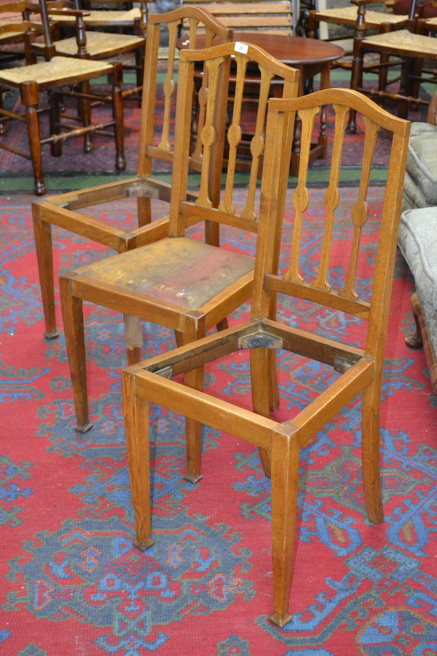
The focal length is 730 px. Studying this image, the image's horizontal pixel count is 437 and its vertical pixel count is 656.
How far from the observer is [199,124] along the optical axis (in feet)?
7.69

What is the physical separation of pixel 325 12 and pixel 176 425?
12.5 feet

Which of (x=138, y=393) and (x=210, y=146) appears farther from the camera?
(x=210, y=146)

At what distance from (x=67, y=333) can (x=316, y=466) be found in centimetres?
81

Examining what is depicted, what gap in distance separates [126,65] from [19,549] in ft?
13.0

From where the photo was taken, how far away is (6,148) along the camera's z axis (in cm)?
399

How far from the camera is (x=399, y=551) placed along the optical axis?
1802 mm

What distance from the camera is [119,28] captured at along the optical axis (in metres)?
6.65

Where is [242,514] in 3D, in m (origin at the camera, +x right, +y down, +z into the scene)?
(0.06, 0.49, 1.92)

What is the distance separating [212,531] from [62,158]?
3250 mm

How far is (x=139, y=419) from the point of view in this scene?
1655 mm

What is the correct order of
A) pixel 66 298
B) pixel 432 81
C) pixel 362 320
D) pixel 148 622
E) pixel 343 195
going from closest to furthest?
pixel 148 622 < pixel 66 298 < pixel 362 320 < pixel 343 195 < pixel 432 81

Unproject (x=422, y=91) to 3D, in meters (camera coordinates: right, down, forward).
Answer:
(1.64, -1.90, 5.84)

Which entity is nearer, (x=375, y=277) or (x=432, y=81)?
(x=375, y=277)

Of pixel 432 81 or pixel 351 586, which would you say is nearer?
pixel 351 586

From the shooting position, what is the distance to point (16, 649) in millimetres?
1544

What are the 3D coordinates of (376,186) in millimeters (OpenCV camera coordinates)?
(890, -799, 4105)

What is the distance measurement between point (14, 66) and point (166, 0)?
1.48 m

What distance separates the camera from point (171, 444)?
2188 millimetres

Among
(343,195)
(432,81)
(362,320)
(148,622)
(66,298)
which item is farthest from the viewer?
(432,81)

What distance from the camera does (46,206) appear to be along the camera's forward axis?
2.44 m

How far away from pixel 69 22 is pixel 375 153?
2.27m

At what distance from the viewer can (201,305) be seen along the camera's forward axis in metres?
1.92
